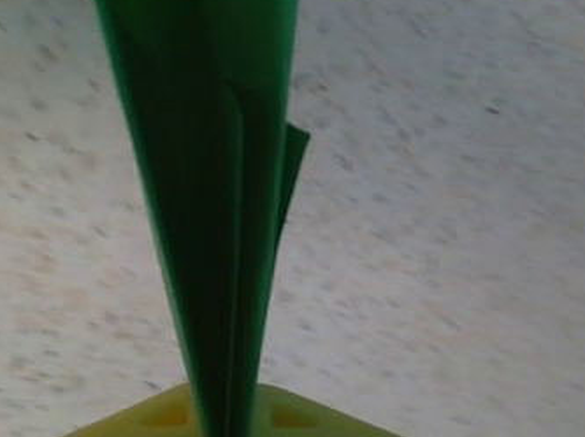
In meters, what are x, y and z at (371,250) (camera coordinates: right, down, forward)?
(0.026, 0.010, 0.241)

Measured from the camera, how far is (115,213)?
0.18m

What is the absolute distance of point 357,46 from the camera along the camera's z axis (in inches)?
8.44

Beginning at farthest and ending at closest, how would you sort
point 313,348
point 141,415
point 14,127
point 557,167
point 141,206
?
point 557,167
point 313,348
point 141,206
point 14,127
point 141,415

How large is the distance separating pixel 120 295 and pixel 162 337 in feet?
0.07

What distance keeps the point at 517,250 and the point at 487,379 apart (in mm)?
55

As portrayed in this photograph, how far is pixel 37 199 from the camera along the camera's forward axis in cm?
17.0

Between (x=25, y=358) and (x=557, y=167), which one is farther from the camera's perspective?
(x=557, y=167)

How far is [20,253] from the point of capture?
0.561 feet

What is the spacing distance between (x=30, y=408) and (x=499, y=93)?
190mm

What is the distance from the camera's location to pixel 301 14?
0.20 m

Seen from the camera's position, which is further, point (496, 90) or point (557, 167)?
point (557, 167)

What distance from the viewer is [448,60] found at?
238 mm

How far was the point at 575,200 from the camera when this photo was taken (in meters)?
0.30

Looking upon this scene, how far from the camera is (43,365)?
18.3cm

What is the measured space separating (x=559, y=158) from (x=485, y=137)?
0.05 m

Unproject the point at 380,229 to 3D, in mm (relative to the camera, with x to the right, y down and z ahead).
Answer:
(29, 3, 240)

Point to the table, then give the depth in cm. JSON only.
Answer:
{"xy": [571, 86], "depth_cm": 27.9}
